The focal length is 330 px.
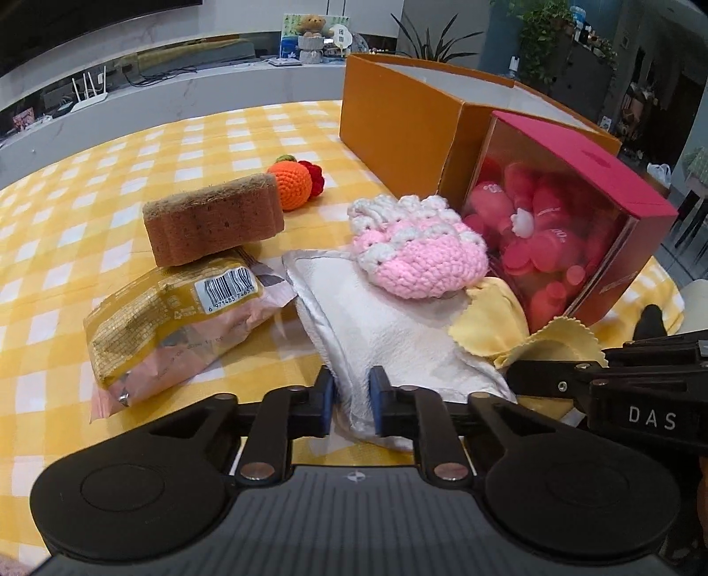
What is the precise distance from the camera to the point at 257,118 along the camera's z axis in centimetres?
42.1

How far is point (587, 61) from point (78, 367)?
336.6 centimetres

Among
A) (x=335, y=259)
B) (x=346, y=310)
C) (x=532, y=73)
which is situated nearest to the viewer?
(x=346, y=310)

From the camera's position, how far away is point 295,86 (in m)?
1.381

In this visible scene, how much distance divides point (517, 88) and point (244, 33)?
5.219 ft

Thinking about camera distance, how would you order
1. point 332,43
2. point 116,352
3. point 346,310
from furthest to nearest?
1. point 332,43
2. point 346,310
3. point 116,352

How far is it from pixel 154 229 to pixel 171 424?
0.102m

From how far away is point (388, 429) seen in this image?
98 millimetres

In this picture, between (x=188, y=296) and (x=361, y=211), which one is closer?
(x=188, y=296)

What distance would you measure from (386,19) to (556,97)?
1.529 m

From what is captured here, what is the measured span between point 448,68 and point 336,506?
18.67 inches

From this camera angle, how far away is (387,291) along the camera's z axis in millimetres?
188

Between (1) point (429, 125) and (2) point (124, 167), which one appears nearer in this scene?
(1) point (429, 125)

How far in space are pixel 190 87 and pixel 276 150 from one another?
4.320 ft

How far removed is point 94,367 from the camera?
0.375ft

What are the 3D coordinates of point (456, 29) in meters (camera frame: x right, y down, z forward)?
(0.680, -1.793, 1.607)

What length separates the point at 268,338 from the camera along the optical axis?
0.181m

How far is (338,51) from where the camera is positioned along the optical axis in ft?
4.705

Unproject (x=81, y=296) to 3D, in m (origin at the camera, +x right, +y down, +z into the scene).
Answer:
(-0.201, 0.000, 0.179)

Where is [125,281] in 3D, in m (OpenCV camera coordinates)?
(-0.164, -0.011, 0.193)

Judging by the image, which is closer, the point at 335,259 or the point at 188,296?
the point at 188,296

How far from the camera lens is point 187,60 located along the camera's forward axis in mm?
1226

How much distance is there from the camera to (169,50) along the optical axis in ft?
3.689
